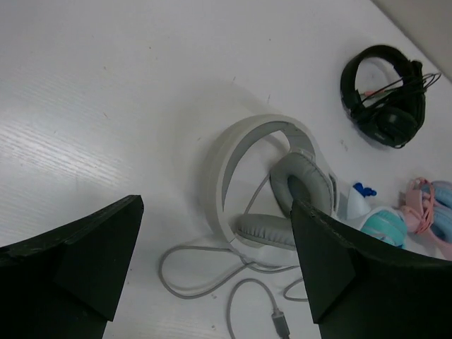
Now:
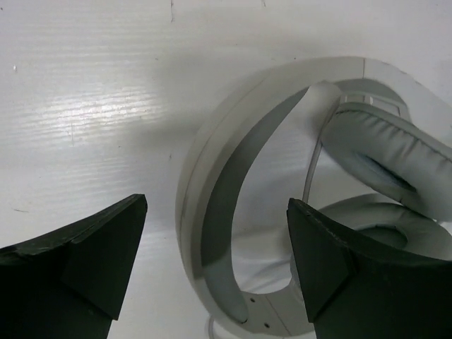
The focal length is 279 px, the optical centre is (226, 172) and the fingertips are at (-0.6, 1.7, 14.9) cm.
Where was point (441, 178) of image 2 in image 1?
[320, 187]
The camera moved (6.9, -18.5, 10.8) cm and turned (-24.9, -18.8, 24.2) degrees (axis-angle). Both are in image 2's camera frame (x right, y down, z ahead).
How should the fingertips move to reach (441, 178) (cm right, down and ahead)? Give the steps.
Match in image 1: (320, 187)
Lens distortion: small
Corrected for the turn = (320, 187) rotated by (24.9, 18.8, -24.2) degrees = (425, -27)
Shift in y = -27 - 178 = -205 px
Pixels from centre = -27 - 172 = -199 px
Depth = (focal length * move down - pixels from centre * move ahead) / shift = (279 * (-18.5) - (-199) * 10.8) / (-205) = (-5161.5 - (-2149.2)) / (-205) = -3012.3 / (-205) = 14.7 cm
Right of the camera: about 11.5 cm
Down from the camera: about 0.3 cm
From the fingertips = (right, down, depth) - fingertips = (11.5, 0.3, 14.7) - (-0.6, 1.7, 14.9) = (12.1, -1.4, -0.2) cm
Would closing now pinch that exact spot? no
